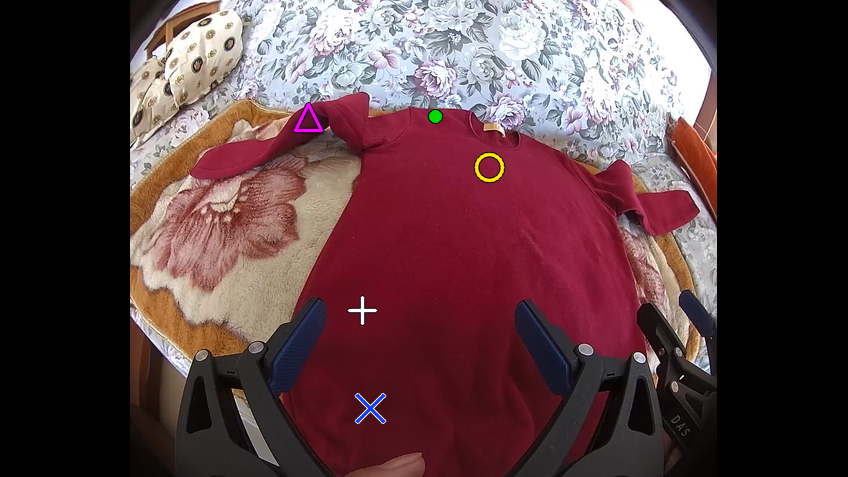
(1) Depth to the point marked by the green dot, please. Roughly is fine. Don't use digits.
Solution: thirty-six centimetres
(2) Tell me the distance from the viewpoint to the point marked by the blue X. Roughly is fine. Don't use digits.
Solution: eleven centimetres
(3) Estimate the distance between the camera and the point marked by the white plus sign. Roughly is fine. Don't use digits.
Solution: fifteen centimetres
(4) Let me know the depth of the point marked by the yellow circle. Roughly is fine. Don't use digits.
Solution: twenty-eight centimetres
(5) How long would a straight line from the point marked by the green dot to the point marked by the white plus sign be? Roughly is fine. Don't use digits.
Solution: thirty-five centimetres
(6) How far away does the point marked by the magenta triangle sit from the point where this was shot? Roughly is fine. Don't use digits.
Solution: twenty centimetres
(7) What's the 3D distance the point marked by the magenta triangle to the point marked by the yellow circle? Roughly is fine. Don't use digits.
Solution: twenty-three centimetres
